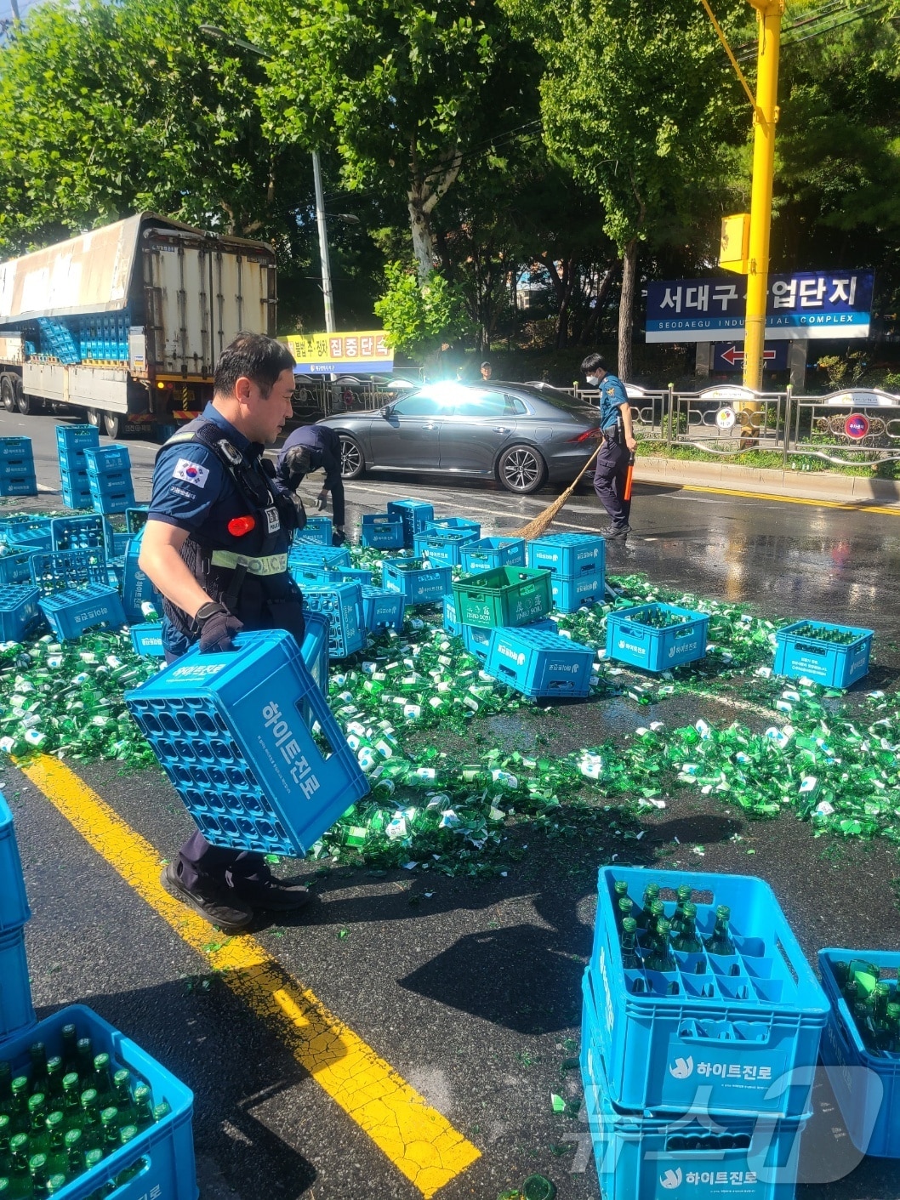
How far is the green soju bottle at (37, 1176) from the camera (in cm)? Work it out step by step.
Edges: (36, 1153), (44, 1199)
True span ≈ 10.4 cm
Span in pixels = sqrt((44 - 36)^2 + (1199 - 1153)^2) = 47 px
Focal length ≈ 930 px
Depth = focal length * true span / span in pixels = 930 * 10.4 / 47 = 205.8 cm
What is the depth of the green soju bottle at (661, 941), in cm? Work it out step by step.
Edges: (659, 918), (665, 971)
True span ≈ 15.1 cm
Span in pixels = sqrt((665 - 659)^2 + (971 - 918)^2) = 53 px
Depth = focal length * true span / span in pixels = 930 * 15.1 / 53 = 265.0 cm
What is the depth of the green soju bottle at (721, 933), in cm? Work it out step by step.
Edges: (718, 905), (724, 955)
True span ≈ 14.6 cm
Span in pixels = sqrt((724 - 718)^2 + (955 - 905)^2) = 50 px
Depth = focal length * true span / span in pixels = 930 * 14.6 / 50 = 271.6 cm
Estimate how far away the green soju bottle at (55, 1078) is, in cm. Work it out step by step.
Edges: (55, 1055), (55, 1098)
True span ≈ 10.8 cm
Span in pixels = 1098 - 1055 = 43 px
Depth = focal length * true span / span in pixels = 930 * 10.8 / 43 = 233.6 cm
